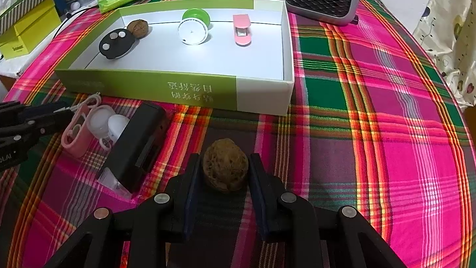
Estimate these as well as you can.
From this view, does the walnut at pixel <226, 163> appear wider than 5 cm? no
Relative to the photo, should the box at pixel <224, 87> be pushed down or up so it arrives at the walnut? down
